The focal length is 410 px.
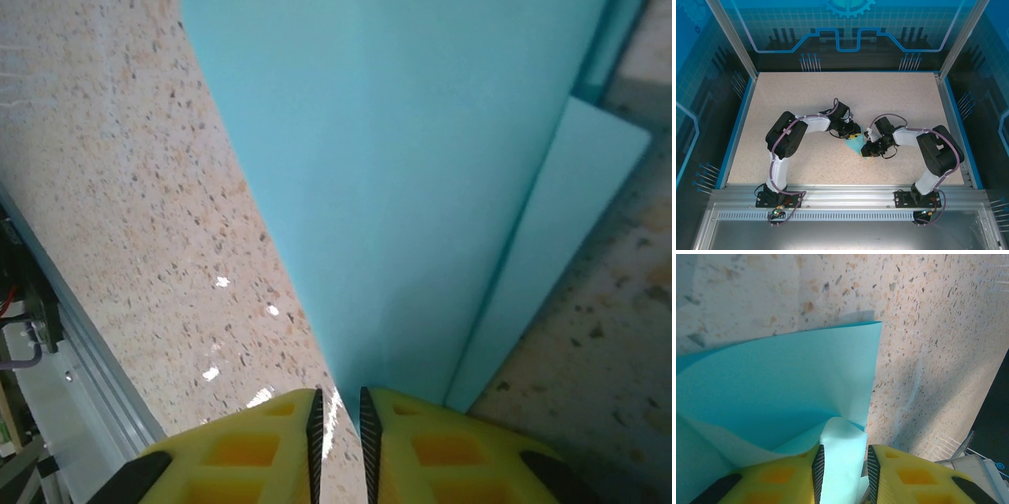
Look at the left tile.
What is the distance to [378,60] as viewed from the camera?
69mm

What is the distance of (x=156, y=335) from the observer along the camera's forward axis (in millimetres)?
186

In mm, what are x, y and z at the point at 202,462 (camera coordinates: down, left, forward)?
(31, 20, 62)

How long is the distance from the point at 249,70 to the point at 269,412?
0.074 meters

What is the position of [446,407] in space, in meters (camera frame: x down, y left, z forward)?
(0.029, -0.021, 0.078)

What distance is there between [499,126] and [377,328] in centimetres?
4.6

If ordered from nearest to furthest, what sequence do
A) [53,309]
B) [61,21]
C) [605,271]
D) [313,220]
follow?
1. [605,271]
2. [313,220]
3. [61,21]
4. [53,309]

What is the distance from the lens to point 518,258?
0.201 ft

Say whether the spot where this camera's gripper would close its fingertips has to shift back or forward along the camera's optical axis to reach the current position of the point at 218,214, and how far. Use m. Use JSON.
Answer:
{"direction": "forward", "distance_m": 0.027}

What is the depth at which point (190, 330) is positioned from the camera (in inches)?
6.19

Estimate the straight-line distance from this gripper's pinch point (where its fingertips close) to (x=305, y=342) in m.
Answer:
0.021

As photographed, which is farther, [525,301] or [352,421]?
[352,421]

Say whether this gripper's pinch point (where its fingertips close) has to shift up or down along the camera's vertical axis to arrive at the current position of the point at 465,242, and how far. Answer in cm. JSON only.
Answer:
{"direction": "up", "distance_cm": 3.7}

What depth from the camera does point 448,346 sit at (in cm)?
7.5

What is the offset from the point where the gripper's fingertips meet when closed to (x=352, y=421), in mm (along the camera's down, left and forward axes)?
(6, -2, 7)

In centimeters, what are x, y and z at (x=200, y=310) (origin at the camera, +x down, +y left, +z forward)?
(2.0, 4.9, 14.7)

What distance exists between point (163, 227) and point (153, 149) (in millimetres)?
28

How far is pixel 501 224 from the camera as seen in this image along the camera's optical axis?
0.062 meters

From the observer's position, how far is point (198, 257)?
0.446ft

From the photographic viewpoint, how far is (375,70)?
0.070 metres

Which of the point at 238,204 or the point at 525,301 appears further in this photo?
the point at 238,204

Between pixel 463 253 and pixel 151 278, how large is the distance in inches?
5.65

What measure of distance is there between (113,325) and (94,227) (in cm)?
6.0

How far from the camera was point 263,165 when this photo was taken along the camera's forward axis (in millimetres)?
99

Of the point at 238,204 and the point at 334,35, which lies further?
the point at 238,204

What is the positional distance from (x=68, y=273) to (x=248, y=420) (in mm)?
261

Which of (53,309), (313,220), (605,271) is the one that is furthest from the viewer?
(53,309)
